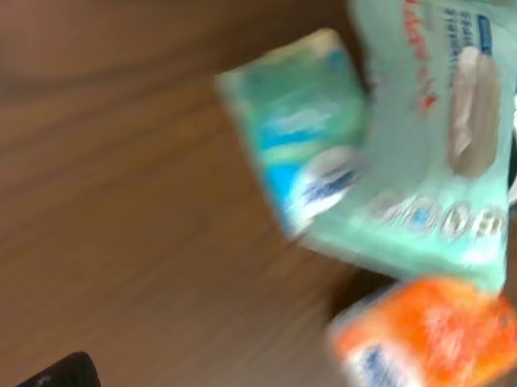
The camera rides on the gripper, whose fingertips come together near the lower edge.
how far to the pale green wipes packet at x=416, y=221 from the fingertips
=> approximately 7.9 cm
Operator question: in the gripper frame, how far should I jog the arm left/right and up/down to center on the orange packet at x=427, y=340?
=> 4.0 cm right, then 6.0 cm down
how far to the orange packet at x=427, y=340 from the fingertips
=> approximately 10.9 cm
